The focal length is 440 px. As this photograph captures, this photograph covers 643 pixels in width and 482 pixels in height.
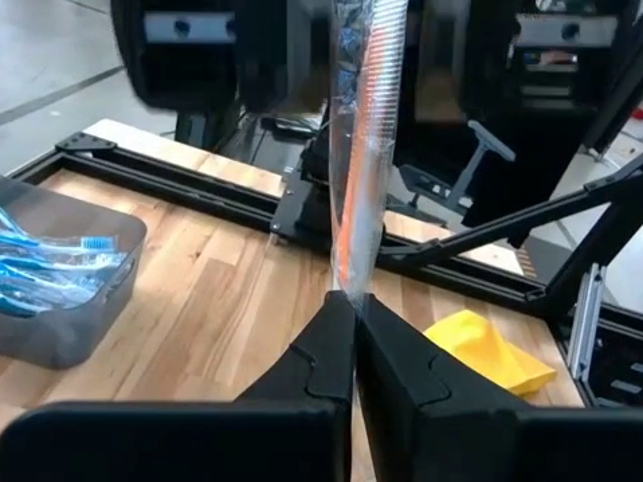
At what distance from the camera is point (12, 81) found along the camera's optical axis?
275.3cm

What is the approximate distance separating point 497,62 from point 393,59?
8.2 cm

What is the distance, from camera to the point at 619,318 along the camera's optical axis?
27.17 inches

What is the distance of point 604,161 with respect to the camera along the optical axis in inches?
195.08

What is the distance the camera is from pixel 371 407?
3.35 inches

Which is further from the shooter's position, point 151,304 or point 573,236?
point 573,236

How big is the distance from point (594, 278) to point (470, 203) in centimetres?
152.2

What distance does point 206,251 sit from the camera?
0.550 metres

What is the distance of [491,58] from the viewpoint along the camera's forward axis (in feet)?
0.510

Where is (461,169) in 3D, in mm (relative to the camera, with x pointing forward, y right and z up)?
(2002, 637, 325)

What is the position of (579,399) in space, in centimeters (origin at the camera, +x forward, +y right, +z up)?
(53.6, 31.8, -19.5)

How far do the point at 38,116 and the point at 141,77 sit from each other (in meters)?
2.888

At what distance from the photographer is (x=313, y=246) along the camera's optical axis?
0.612m

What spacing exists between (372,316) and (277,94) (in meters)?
0.100

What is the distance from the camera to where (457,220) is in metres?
2.151

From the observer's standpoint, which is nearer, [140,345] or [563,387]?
[140,345]

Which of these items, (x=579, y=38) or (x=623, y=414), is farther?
(x=579, y=38)
